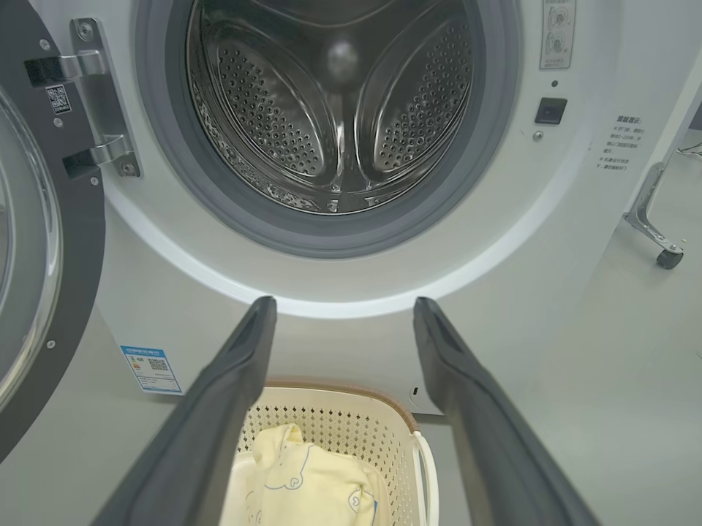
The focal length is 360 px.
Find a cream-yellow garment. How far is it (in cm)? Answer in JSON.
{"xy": [316, 486], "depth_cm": 38.7}
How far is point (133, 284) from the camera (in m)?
0.432
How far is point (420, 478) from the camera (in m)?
0.369
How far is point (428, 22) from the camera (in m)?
0.551
